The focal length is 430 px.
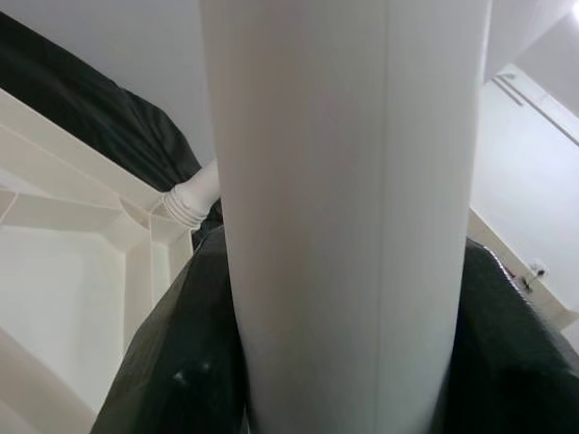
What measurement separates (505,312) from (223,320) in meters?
0.038

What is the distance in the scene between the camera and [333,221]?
52 millimetres

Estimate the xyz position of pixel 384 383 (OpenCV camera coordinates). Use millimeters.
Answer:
(13, 22, 56)

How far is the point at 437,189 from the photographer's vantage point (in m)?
0.053

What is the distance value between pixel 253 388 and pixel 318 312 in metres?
0.018

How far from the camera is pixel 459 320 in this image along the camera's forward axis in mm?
61

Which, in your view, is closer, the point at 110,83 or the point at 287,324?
the point at 287,324

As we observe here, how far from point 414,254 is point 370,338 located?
0.040 feet

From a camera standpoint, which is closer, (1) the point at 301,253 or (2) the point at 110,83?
(1) the point at 301,253

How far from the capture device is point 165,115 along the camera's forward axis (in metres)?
0.824

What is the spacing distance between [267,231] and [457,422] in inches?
1.49

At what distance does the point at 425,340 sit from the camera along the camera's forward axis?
5.7cm

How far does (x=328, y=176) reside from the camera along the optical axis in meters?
0.052

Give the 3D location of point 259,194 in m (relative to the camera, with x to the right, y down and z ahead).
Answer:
(-0.004, -0.003, 0.055)

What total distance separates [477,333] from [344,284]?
0.064ft

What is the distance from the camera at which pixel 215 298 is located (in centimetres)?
6.3

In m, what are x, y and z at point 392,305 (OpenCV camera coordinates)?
(0.013, 0.011, 0.054)

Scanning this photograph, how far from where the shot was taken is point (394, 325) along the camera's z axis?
0.055 m

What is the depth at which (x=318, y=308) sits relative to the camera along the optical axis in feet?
0.178

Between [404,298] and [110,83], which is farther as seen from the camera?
[110,83]
